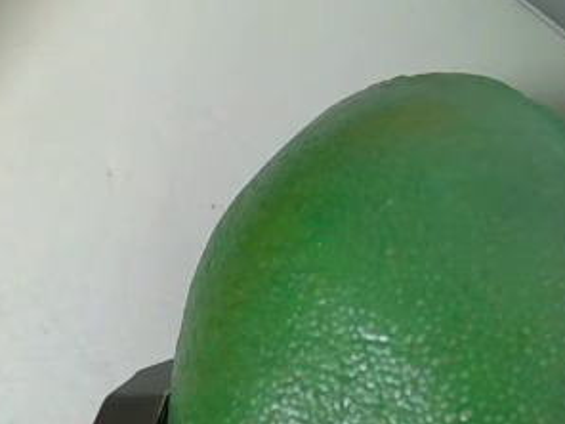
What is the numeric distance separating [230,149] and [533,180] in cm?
6.5

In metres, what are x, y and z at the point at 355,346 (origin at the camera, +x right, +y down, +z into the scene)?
(0.006, 0.011, 0.061)

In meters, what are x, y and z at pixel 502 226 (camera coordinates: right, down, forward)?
(0.019, 0.001, 0.064)

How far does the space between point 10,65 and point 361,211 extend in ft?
0.294

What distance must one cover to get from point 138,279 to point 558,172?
2.84 inches

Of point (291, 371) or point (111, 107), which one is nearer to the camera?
point (291, 371)

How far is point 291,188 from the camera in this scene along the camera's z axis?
7.1cm

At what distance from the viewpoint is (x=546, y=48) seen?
0.119 metres

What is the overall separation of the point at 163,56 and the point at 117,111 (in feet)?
0.039

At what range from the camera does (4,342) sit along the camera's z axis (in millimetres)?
123

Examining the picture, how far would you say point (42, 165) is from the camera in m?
0.129

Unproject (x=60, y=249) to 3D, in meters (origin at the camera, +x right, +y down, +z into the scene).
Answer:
(-0.036, 0.006, 0.125)

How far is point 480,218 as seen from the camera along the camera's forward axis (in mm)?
64

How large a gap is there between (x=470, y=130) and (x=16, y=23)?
0.093m

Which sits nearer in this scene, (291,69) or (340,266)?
(340,266)

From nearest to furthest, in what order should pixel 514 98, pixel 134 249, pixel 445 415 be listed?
1. pixel 445 415
2. pixel 514 98
3. pixel 134 249

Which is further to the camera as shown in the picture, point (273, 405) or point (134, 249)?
point (134, 249)

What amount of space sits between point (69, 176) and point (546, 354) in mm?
90

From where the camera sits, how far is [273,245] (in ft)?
0.224

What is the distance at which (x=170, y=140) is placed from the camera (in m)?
0.126

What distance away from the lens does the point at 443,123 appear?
72 mm

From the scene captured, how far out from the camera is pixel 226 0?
5.13 inches

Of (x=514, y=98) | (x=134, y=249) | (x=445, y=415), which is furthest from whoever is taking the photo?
(x=134, y=249)
